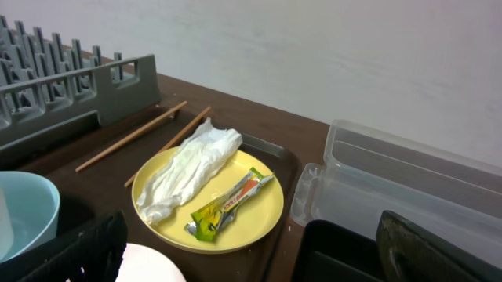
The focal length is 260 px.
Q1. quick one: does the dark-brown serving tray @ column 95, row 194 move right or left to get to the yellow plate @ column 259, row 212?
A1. right

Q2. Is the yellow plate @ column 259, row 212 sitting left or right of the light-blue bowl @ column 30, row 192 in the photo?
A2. right

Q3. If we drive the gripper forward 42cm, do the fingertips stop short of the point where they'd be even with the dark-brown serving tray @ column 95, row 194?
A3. no

